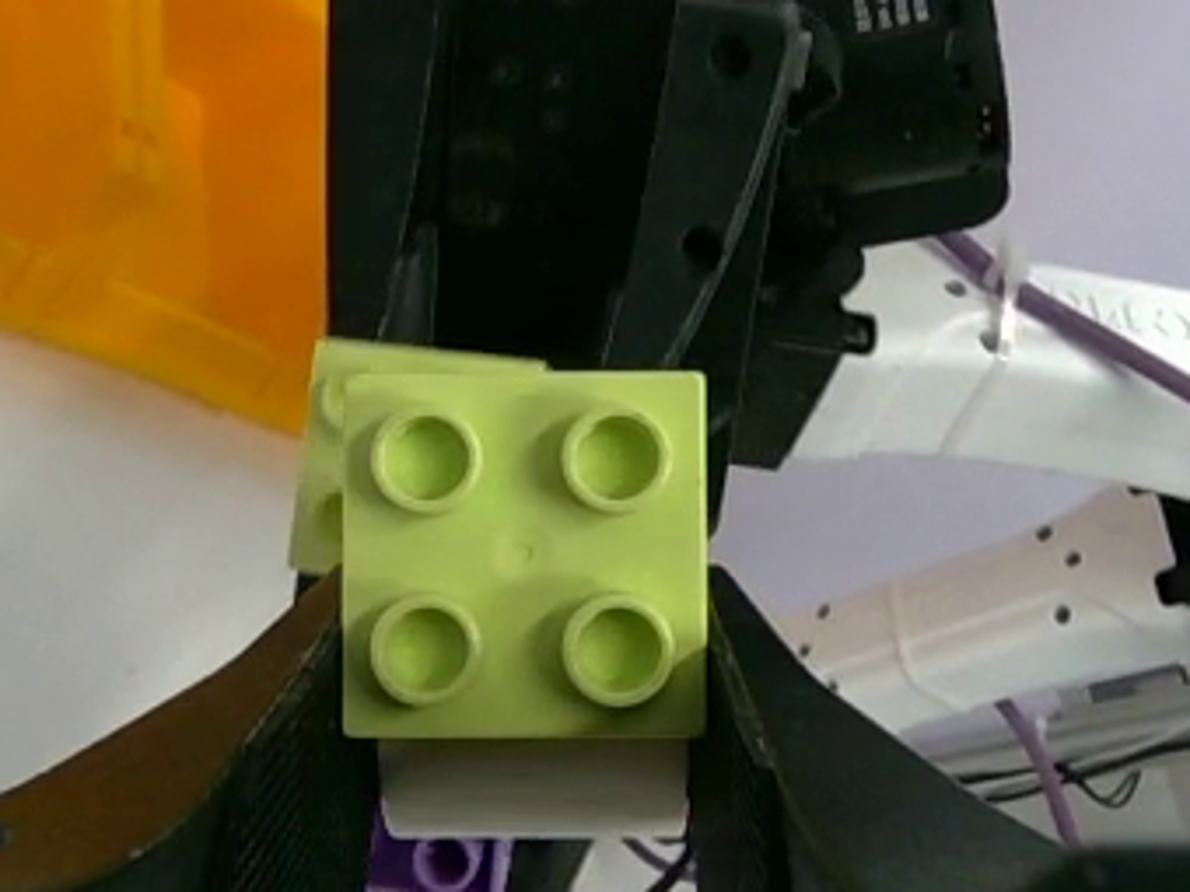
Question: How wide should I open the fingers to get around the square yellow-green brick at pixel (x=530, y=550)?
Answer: about 31 millimeters

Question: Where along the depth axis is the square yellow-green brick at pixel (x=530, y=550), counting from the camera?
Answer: about 117 millimeters

